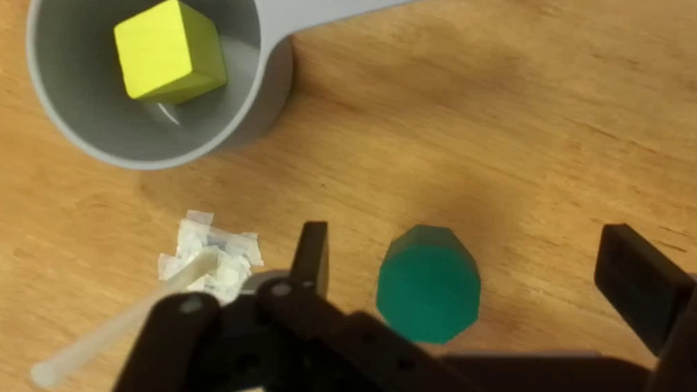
Looking at this photo, what's the depth of the surface at column 289, row 8? roughly 16.1 cm
Looking at this photo, what's the depth of the surface at column 123, row 97? roughly 21.6 cm
Looking at this photo, what's the depth of the surface at column 154, row 382? roughly 8.8 cm
Looking at this photo, what's the depth of the surface at column 118, row 344? roughly 25.0 cm
Looking at this photo, what's the depth of the surface at column 668, row 218? roughly 20.3 cm
Looking at this photo, what's the depth of the surface at column 684, row 219? roughly 20.2 cm
